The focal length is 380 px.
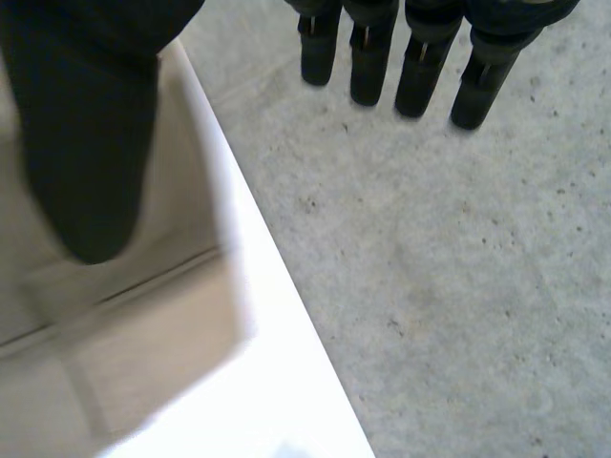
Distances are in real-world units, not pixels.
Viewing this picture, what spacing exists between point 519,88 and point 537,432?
443 mm

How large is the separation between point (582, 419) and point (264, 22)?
0.686 m

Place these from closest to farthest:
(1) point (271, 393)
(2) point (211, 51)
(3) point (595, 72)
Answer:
(1) point (271, 393) < (3) point (595, 72) < (2) point (211, 51)

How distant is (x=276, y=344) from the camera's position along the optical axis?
406 millimetres

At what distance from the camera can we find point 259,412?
0.320m

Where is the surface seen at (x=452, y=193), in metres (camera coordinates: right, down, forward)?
(0.200, -0.043, 0.497)

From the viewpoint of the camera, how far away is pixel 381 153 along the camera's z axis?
1.702 ft

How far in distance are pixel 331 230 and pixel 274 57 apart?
0.268 m

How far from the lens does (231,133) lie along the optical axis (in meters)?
0.575

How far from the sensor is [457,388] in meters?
0.505

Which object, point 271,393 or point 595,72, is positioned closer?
point 271,393

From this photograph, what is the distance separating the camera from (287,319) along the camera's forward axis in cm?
47.4

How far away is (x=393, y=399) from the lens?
0.527 meters

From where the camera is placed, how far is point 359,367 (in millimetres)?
538

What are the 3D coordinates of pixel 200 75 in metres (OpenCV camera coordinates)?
(-0.158, -0.234, 0.584)

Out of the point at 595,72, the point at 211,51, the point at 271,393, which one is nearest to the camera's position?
the point at 271,393

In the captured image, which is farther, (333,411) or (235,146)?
(235,146)

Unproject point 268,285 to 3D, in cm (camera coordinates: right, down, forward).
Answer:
(-4.1, 7.3, 46.3)

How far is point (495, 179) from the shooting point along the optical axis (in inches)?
19.03

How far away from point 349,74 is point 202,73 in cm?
23.0

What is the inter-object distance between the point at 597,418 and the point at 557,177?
303 millimetres

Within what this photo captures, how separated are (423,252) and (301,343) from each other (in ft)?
0.668
